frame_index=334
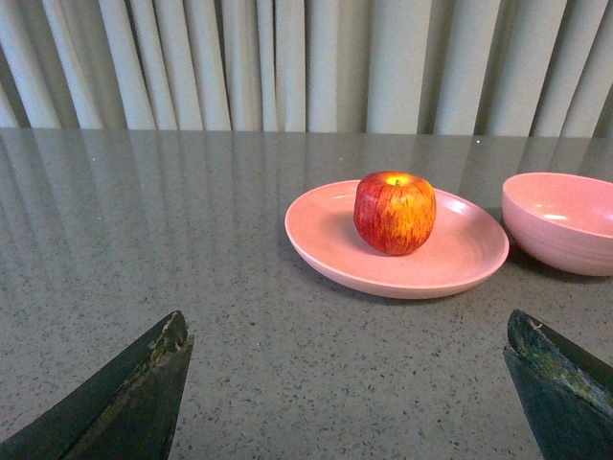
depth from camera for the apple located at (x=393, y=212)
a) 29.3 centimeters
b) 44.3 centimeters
a) 29.3 centimeters
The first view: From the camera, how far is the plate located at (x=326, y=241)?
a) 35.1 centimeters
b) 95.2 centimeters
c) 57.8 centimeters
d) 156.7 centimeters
a) 35.1 centimeters
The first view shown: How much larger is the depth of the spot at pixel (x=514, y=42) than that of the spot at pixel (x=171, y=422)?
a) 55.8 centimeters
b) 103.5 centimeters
a) 55.8 centimeters
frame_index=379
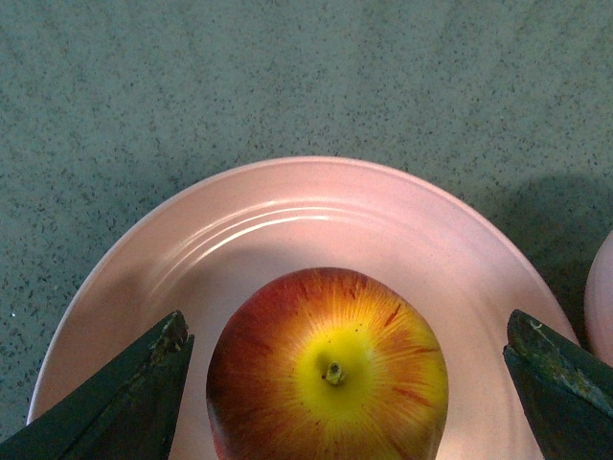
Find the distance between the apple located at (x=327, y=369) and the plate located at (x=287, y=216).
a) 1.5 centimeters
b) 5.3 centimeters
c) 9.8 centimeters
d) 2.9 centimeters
c) 9.8 centimeters
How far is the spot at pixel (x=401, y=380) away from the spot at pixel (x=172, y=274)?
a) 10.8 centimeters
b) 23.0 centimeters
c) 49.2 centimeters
a) 10.8 centimeters
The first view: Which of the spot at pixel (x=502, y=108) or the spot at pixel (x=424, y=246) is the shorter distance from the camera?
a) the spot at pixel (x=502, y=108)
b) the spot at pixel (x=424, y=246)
b) the spot at pixel (x=424, y=246)
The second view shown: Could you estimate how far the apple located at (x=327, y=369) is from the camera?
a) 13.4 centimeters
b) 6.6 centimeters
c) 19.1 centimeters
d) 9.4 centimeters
d) 9.4 centimeters
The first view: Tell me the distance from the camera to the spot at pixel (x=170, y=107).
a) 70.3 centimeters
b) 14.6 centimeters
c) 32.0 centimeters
a) 70.3 centimeters
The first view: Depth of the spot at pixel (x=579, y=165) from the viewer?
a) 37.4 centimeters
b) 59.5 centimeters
b) 59.5 centimeters
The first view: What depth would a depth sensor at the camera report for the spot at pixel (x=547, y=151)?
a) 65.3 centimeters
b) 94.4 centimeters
a) 65.3 centimeters
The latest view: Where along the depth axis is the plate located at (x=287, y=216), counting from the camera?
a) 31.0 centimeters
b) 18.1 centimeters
b) 18.1 centimeters
